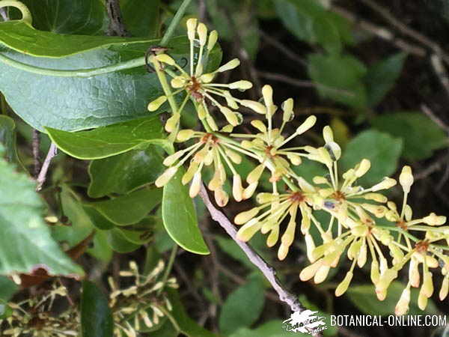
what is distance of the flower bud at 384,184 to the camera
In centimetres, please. 16.9 centimetres from the camera.
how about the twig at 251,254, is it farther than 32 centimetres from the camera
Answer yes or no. No.
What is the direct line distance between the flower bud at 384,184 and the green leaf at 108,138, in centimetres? Straight line: 5.0 centimetres.
